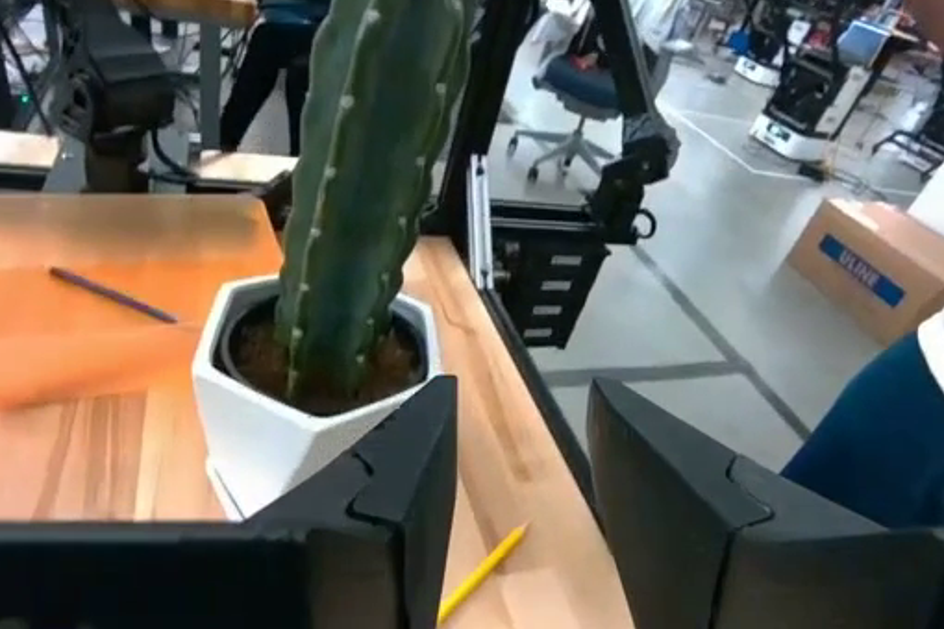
### If the photo were rotated a quarter turn counterclockwise, would the white pot @ 274,444 end up nearer the bottom or top?
[A] top [B] bottom
B

### If the green cactus slid straight toward the gripper, which way would it move across this image, left or right?
[A] left [B] right
B

